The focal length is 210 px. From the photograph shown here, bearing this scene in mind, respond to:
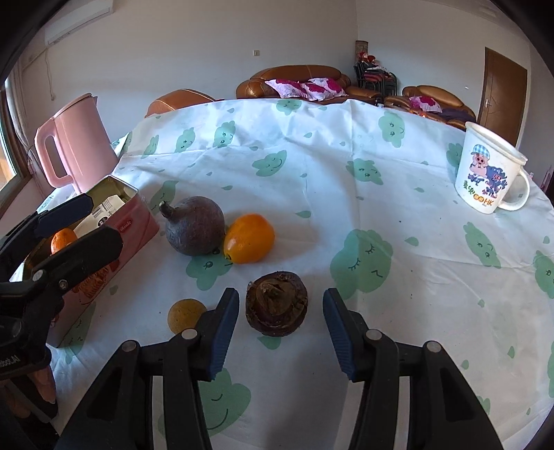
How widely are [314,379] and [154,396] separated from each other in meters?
0.10

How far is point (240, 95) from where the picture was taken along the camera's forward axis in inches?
84.23

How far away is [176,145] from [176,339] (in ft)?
1.33

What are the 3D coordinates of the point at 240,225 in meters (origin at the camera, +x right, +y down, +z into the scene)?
(-0.028, -0.009, 0.148)

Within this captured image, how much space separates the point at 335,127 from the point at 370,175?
0.11m

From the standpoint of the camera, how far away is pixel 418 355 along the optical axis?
0.06m

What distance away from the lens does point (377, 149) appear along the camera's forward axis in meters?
0.28

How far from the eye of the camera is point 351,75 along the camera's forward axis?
3055 mm

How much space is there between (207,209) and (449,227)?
9.07 inches

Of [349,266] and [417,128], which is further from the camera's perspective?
[417,128]

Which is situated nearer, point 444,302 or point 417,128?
point 444,302

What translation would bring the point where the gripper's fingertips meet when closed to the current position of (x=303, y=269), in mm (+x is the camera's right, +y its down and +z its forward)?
(16, -14, 24)

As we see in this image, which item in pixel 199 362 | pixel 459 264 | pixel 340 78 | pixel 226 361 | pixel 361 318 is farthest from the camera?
pixel 340 78

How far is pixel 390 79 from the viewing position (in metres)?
2.62

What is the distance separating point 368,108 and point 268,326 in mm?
343

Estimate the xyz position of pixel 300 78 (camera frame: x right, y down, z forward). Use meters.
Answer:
(0.276, -2.160, 2.263)

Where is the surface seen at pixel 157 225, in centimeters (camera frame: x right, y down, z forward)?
(-12.9, -1.3, 19.6)

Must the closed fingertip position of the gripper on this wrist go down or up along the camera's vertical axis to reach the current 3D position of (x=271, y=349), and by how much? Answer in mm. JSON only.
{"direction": "down", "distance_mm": 30}

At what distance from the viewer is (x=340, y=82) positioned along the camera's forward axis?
2.61m

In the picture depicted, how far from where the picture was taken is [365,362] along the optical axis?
0.06 meters

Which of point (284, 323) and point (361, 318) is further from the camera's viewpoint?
point (284, 323)

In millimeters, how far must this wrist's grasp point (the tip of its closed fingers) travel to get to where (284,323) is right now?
21

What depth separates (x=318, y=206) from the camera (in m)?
0.20

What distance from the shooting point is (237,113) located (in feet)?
1.09

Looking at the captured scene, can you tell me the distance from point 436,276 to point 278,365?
135mm

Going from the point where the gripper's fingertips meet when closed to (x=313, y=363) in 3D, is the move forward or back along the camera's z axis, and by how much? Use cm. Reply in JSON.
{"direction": "back", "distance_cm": 2.3}

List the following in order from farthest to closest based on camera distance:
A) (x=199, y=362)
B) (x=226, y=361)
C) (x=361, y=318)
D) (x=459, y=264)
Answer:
1. (x=459, y=264)
2. (x=226, y=361)
3. (x=361, y=318)
4. (x=199, y=362)
